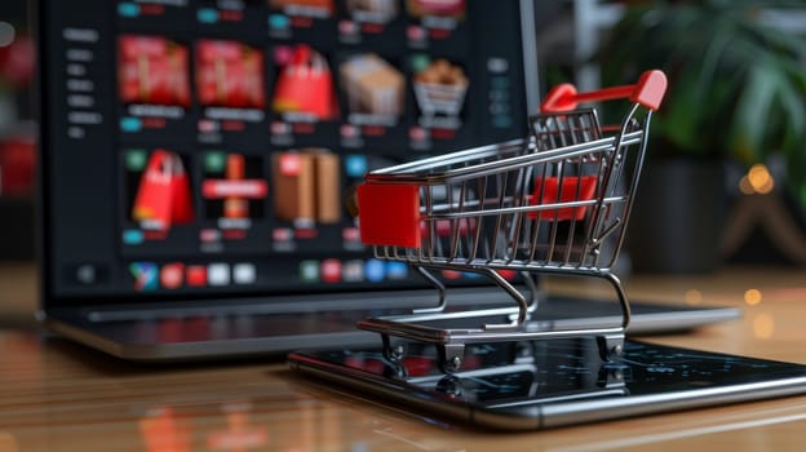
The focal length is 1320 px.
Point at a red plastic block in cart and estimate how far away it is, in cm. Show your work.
Location: (562, 196)
Endpoints: (532, 204), (594, 187)
Size in pixels = sqrt((594 - 532)**2 + (204 - 187)**2) = 64 px
Actual size ~ 2.5 cm
Distance from the camera = focal length * actual size / size in pixels = 1320 * 2.5 / 64 = 51.6 cm
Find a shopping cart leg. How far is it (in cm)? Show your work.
Location: (615, 339)
Endpoints: (609, 359), (618, 277)
Size in pixels = sqrt((618 - 609)**2 + (359 - 277)**2) = 82 px
Actual size ~ 3.2 cm
Distance from the camera = focal length * actual size / size in pixels = 1320 * 3.2 / 82 = 51.5 cm
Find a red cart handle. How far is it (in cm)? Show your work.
Location: (633, 93)
Endpoints: (540, 105), (665, 87)
Size in pixels = sqrt((665 - 540)**2 + (105 - 87)**2) = 126 px
Actual size ~ 4.7 cm
Distance from the camera = focal length * actual size / size in pixels = 1320 * 4.7 / 126 = 49.2 cm
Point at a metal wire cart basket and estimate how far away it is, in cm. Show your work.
Location: (513, 218)
Endpoints: (358, 324), (665, 87)
Size in pixels = sqrt((665 - 358)**2 + (324 - 87)**2) = 388 px
Actual size ~ 14.6 cm
Distance from the camera = focal length * actual size / size in pixels = 1320 * 14.6 / 388 = 49.7 cm
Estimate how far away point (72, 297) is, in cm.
66.2
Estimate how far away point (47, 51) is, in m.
0.666
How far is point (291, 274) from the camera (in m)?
0.715
